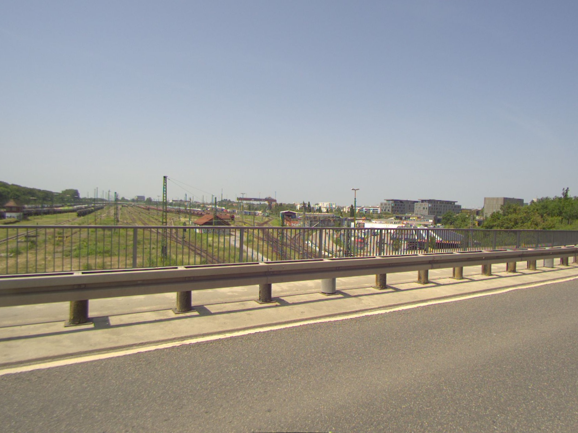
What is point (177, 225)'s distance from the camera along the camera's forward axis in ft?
25.3

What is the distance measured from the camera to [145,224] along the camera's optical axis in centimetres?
741

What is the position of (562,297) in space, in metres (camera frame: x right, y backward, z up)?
(5.54, -7.09, -1.57)

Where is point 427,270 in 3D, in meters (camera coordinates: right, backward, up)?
(3.58, -9.13, -1.35)

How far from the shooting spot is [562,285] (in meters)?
8.49

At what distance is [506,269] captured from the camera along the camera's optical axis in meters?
9.95

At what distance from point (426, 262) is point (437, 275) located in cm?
117

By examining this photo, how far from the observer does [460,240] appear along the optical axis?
13.6 meters

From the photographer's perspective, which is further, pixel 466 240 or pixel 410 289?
pixel 466 240

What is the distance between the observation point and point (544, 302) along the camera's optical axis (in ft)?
21.7

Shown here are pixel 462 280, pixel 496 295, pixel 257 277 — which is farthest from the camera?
pixel 462 280

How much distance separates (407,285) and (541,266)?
6.41 metres

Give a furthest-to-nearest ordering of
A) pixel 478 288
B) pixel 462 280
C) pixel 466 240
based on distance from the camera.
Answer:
pixel 466 240, pixel 462 280, pixel 478 288

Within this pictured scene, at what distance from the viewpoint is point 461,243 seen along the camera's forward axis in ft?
44.8

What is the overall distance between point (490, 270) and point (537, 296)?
103 inches

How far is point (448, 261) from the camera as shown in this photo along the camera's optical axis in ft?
26.1

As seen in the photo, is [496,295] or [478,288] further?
[478,288]

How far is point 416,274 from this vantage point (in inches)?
313

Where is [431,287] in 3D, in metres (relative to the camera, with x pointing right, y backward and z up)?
(2.96, -7.35, -1.43)

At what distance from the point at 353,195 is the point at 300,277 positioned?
3976 centimetres

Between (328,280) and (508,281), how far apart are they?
506 centimetres

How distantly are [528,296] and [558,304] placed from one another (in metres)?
0.68

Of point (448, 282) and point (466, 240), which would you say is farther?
point (466, 240)
